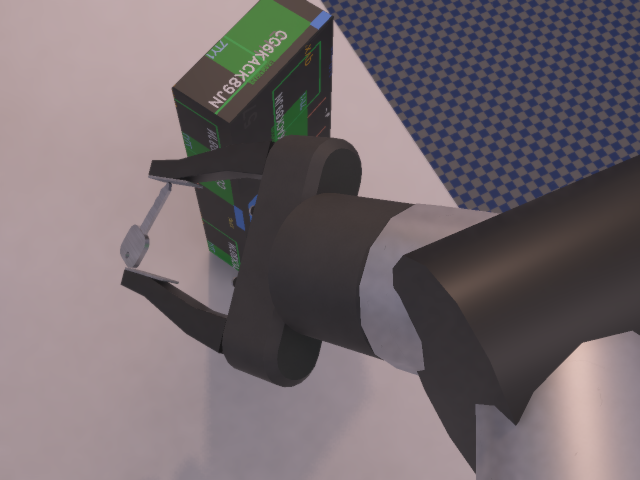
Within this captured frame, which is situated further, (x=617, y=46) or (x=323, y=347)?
(x=617, y=46)

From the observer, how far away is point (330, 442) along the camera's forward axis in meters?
0.60

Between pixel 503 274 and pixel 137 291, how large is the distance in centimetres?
27.0

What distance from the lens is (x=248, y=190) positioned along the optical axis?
0.55 m

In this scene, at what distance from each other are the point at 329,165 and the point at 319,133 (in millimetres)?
200

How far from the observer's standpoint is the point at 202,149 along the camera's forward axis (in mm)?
523

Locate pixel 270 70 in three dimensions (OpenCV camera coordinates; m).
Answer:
(-0.027, -0.091, 0.490)

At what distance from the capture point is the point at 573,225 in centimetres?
28.1

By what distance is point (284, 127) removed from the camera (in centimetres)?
53.9

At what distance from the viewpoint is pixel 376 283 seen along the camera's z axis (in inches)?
13.02

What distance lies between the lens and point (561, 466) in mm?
241

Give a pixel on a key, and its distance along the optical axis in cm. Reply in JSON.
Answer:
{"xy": [138, 234], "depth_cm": 51.0}

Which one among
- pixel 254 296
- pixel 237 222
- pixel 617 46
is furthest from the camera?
pixel 617 46

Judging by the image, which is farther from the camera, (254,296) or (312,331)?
(254,296)

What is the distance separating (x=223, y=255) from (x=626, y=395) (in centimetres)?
42.6

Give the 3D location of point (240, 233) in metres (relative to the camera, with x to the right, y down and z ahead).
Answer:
(-0.051, -0.004, 0.590)

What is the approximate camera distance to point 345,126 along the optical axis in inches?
27.97
